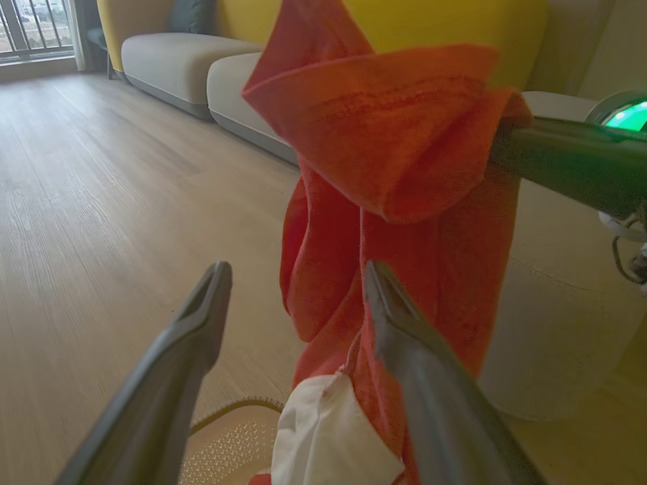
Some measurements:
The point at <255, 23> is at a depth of 6 ft.
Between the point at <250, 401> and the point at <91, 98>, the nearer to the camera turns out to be the point at <250, 401>.
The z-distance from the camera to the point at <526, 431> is 2 ft.
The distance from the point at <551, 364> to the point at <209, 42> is 7 ft.
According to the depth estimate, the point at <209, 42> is 6 ft from the camera.
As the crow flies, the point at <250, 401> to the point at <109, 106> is 7 ft.
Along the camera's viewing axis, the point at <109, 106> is 7 ft out.
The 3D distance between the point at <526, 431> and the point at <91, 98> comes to 9 ft.
